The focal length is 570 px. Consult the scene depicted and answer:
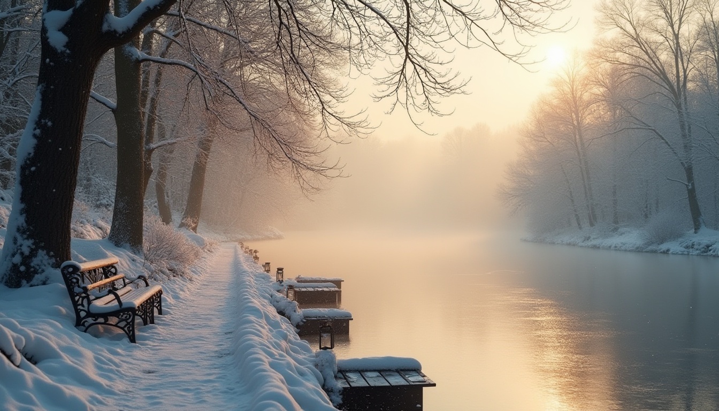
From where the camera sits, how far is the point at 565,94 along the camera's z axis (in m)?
43.3

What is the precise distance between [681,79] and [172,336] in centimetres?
4126

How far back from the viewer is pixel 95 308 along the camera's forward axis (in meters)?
6.46

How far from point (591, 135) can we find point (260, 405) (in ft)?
147

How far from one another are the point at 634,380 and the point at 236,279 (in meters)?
9.22

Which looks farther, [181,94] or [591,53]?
[591,53]

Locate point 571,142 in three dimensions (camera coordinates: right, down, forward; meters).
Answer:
(16.00, -4.75, 43.44)

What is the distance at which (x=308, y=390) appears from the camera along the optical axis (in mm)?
5477

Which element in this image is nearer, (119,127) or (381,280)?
(119,127)

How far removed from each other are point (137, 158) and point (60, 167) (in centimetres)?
452

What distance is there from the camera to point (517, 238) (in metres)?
54.7

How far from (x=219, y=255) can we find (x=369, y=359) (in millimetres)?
16384

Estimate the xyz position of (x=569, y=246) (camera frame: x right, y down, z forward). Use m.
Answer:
(14.85, 2.89, 40.62)

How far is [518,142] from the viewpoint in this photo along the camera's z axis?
5422 centimetres

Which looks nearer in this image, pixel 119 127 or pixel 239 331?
pixel 239 331

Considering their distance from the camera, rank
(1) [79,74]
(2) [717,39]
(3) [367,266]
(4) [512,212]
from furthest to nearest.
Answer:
(4) [512,212] → (2) [717,39] → (3) [367,266] → (1) [79,74]

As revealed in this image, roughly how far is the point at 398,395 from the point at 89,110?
22.0 meters

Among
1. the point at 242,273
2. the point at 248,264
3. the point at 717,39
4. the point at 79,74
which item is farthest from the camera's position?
the point at 717,39

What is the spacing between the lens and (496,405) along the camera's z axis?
7594 mm

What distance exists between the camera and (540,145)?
157 ft

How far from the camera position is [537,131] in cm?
4703

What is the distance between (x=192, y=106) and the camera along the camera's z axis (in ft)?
56.1

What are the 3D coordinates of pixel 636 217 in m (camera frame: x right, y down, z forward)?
(19.37, 0.84, 40.19)
